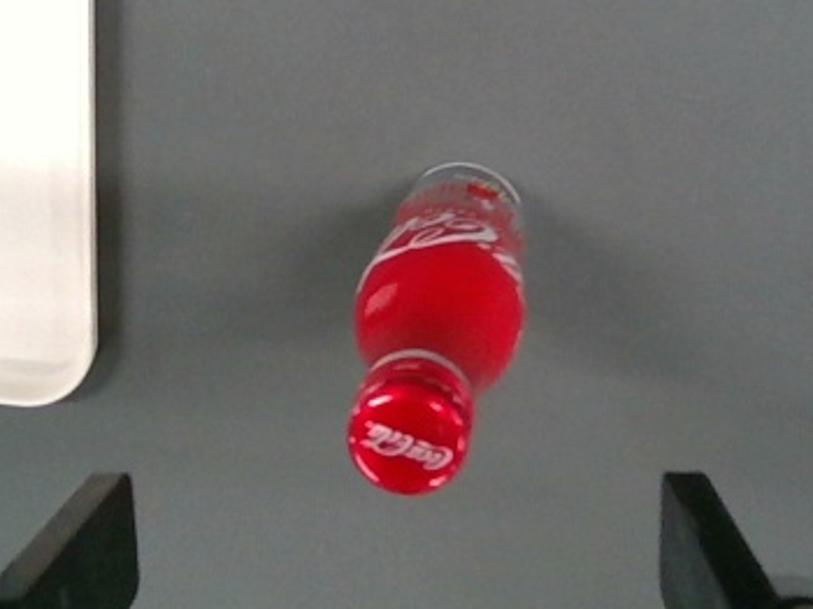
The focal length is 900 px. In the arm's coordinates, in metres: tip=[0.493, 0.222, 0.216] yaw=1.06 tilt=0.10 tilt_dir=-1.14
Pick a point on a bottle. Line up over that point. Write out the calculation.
Bottle: at (437, 314)
Where the gripper would land: (419, 355)
Gap right in the image ≈ 0.002 m
Gap up in the image ≈ -0.002 m
Image right, in the arm's axes = (cos(yaw), sin(yaw)) = (cos(1.06), sin(1.06)) = (0.489, 0.872)
Image up, in the arm's axes = (-sin(yaw), cos(yaw)) = (-0.872, 0.489)
Move = gap right · image right + gap up · image up = 0.002 · (0.489, 0.872) + (-0.002) · (-0.872, 0.489) = (0.003, 0.001) m
Target = tip + move = (0.493, 0.222) + (0.003, 0.001) = (0.496, 0.223) m
Distance to move = √(0.003² + 0.001²) = 0.003 m
Lined up before the move (within 0.02 m)? 0.003 < 0.02, so yes
